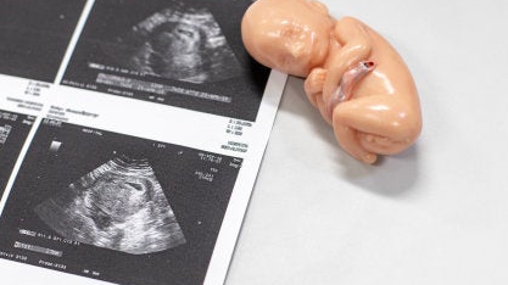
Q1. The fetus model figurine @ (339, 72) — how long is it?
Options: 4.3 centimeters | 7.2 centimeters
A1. 7.2 centimeters

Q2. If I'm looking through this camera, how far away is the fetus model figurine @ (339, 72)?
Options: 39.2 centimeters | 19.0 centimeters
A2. 39.2 centimeters

